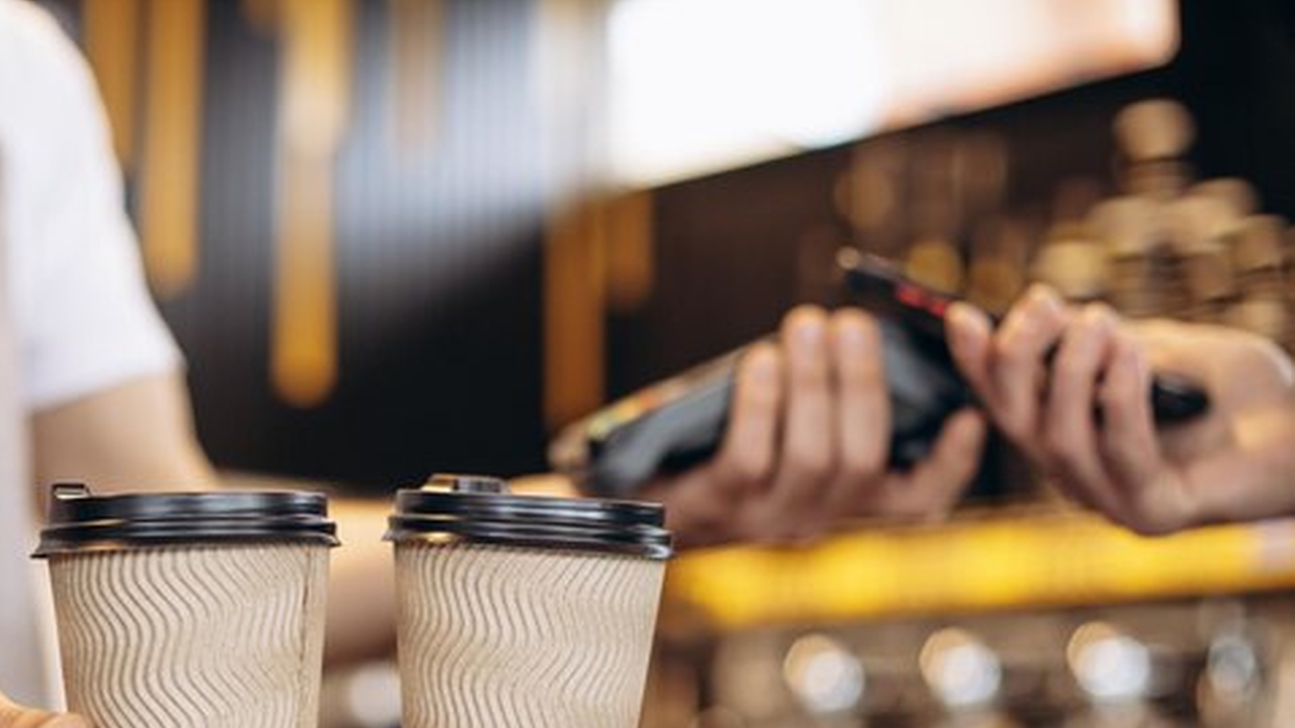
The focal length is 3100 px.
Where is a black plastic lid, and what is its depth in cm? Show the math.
Location: (179, 520)
Endpoints: (44, 526), (328, 518)
Size in the image = √((328 - 44)² + (526 - 518)²) = 284 px
Physical size ≈ 8.9 cm
Distance from the camera = focal length · physical size / size in the image = 3100 · 8.9 / 284 = 97.1 cm
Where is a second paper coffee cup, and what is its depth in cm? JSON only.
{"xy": [190, 623], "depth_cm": 97.1}
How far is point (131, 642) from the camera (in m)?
0.976
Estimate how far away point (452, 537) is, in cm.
99.2
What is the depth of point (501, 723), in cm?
100.1
